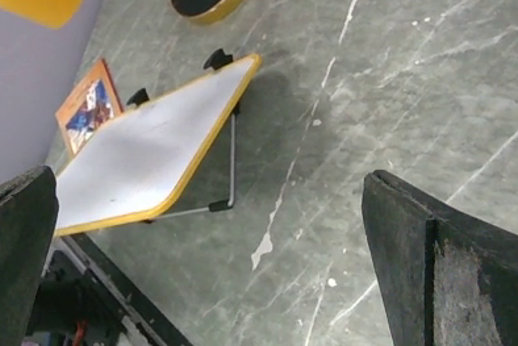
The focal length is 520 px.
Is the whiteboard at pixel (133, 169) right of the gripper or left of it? Left.
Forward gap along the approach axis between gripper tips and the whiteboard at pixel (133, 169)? Approximately 18.6 cm.
